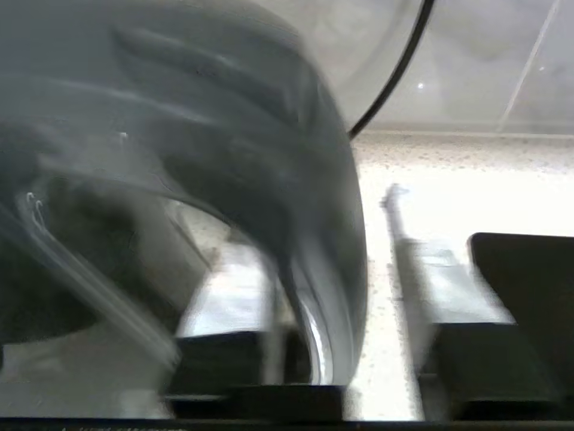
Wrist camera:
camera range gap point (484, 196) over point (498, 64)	5.6 cm
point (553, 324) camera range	26.2 cm
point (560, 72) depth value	27.3 cm
